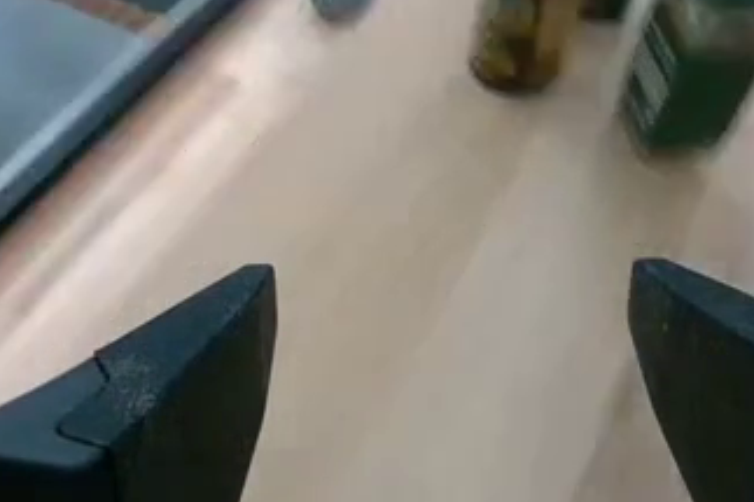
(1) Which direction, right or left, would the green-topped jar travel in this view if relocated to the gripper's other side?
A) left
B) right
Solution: A) left
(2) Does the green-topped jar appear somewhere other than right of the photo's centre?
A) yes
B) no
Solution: B) no
